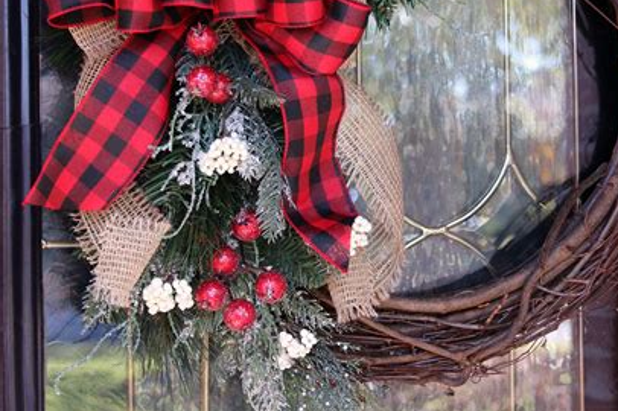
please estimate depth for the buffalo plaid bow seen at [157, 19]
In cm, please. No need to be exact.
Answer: Around 98 centimeters
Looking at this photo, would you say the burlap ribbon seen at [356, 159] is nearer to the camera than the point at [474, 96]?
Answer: Yes
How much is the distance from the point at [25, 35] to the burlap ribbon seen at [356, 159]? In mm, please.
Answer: Around 286 millimeters
